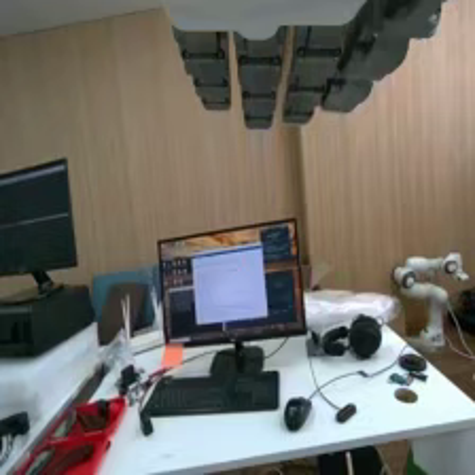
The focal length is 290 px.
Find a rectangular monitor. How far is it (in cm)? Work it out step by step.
Location: (242, 285)
Opposite edges: (165, 289), (300, 278)
Size in the image = √((300 − 165)² + (289 − 278)²) = 135 px
True size ≈ 52.4 cm
Depth = focal length × true size / size in the image = 290 × 52.4 / 135 = 112.6 cm
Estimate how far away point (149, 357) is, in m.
1.31
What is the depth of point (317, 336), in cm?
116.9
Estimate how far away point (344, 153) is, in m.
2.49
